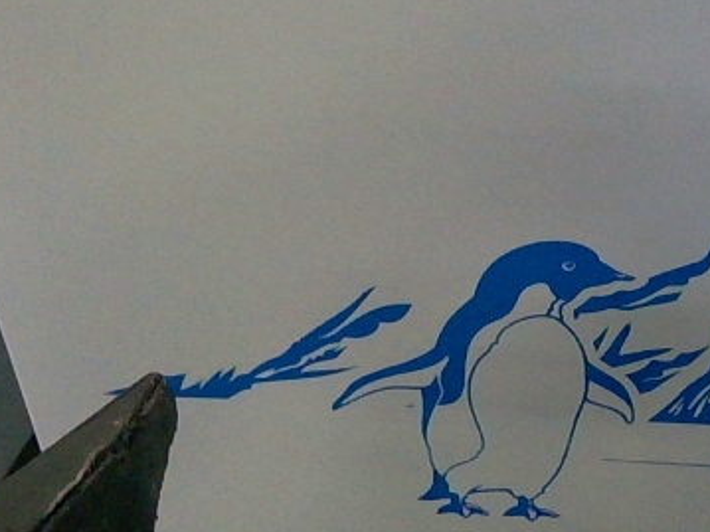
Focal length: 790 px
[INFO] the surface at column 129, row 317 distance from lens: 27.8 centimetres
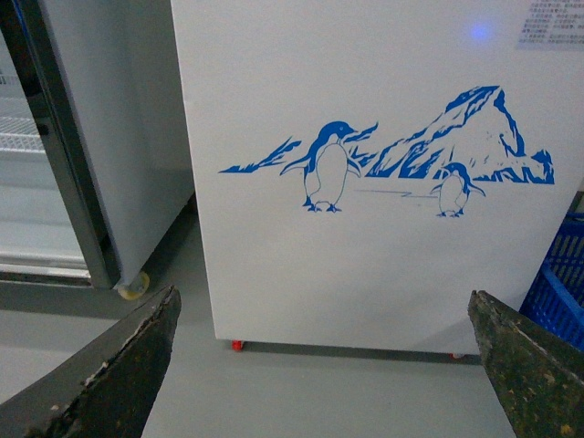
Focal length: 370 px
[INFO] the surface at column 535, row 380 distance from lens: 7.6 centimetres
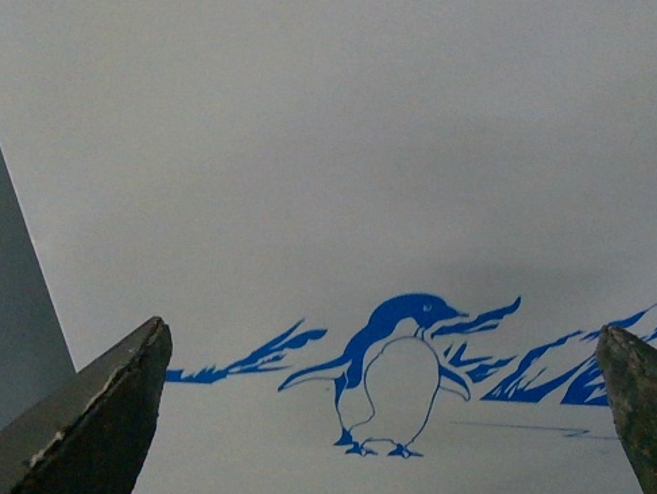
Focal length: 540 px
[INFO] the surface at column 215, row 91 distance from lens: 21.6 centimetres
